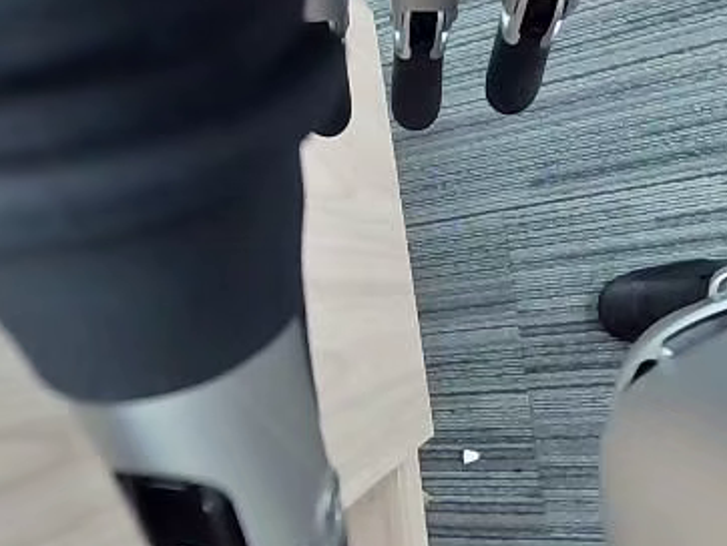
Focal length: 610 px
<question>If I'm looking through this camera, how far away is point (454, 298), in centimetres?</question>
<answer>It's 63.3 centimetres away.</answer>
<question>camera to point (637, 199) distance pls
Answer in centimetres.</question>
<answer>That's 57.4 centimetres.</answer>
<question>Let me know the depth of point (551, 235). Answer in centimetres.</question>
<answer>Around 60.1 centimetres.</answer>
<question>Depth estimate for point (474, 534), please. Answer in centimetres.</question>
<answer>Somewhere near 62.0 centimetres.</answer>
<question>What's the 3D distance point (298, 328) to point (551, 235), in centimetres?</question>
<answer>Around 56.7 centimetres, point to point.</answer>
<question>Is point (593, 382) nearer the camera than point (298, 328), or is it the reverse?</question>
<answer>Closer: point (298, 328)</answer>
